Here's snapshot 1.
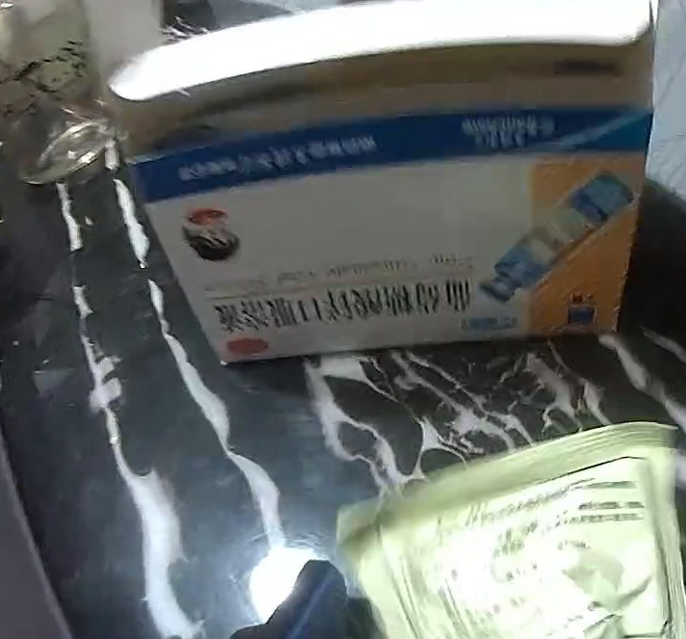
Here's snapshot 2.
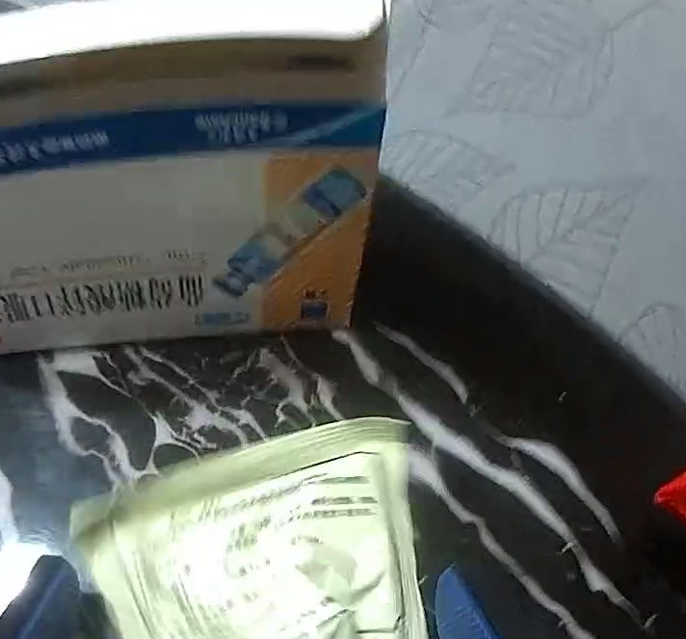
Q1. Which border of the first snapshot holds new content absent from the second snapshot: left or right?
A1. Left

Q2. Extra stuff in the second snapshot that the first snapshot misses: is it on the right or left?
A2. Right

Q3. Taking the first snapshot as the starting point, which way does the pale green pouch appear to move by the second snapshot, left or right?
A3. Left

